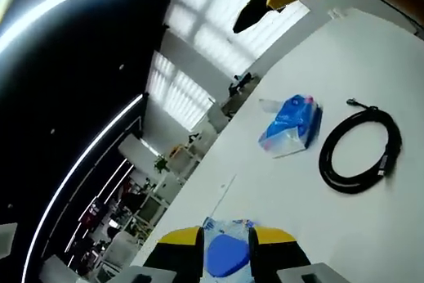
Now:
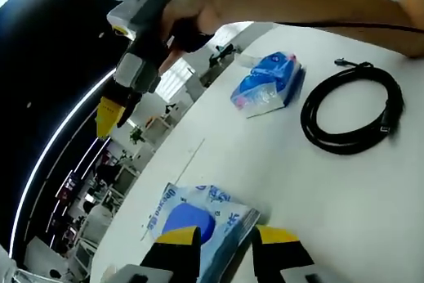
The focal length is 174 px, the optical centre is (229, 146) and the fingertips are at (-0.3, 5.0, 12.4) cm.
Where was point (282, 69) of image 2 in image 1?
[302, 114]
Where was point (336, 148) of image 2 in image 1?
[347, 188]
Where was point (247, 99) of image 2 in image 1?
[273, 143]
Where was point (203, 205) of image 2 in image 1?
[240, 236]
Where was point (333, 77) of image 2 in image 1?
[347, 120]
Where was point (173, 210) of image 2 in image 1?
[213, 240]
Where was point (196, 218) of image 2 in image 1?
[233, 247]
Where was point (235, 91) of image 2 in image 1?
[263, 135]
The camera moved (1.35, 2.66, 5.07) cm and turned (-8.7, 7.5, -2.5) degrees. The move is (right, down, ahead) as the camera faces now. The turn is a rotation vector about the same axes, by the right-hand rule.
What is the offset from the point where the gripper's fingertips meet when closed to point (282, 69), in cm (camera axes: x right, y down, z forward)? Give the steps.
Same point in image 1: (302, 114)
Lens distortion: too large to triangulate
Depth by eye: about 27.4 cm
Right of the camera: about 9.2 cm
Down from the camera: about -13.5 cm
From the fingertips = (right, down, depth) - fingertips = (9.2, -13.5, 27.4) - (-0.3, 5.0, 12.4) = (9.5, -18.5, 15.0) cm
Between the fingers? no
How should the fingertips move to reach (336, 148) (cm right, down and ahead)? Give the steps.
Same point in image 1: (347, 188)
Lens distortion: too large to triangulate
Depth by eye: about 13.9 cm
Right of the camera: about 10.0 cm
Down from the camera: about 0.2 cm
From the fingertips = (right, down, depth) - fingertips = (10.0, 0.2, 13.9) - (-0.3, 5.0, 12.4) = (10.3, -4.8, 1.5) cm
Between the fingers? no
